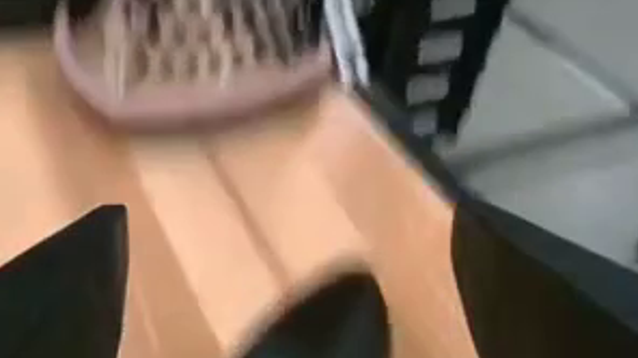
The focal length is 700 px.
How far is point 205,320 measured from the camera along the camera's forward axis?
28.9cm

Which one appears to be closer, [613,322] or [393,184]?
[613,322]

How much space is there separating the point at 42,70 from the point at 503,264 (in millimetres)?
357

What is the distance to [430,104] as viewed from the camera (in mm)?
648

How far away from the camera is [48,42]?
0.41m

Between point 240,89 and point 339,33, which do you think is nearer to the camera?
point 240,89

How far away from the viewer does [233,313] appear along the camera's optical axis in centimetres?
29.4

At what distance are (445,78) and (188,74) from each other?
1.085 ft

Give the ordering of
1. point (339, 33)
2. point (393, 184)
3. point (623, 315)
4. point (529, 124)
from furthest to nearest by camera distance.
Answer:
point (529, 124) > point (339, 33) > point (393, 184) > point (623, 315)

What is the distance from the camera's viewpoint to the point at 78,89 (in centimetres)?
36.0

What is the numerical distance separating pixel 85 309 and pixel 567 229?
1649 mm

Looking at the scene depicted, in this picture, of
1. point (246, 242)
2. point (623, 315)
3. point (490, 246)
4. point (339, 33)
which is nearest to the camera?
point (623, 315)

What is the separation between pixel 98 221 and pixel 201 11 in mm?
264

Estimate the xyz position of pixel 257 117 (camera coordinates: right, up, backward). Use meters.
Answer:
(-0.035, 0.035, -0.391)

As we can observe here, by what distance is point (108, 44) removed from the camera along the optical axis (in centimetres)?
35.6

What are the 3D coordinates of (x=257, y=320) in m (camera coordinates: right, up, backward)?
(-0.026, -0.058, -0.293)

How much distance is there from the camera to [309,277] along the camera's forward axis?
316 millimetres

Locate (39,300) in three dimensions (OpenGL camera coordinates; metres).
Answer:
(-0.028, -0.012, -0.069)

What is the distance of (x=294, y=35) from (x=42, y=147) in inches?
5.86

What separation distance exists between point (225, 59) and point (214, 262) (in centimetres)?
11.3

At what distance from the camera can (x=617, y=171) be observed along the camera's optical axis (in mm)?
1815

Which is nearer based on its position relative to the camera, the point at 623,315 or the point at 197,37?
the point at 623,315

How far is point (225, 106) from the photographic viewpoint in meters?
0.37
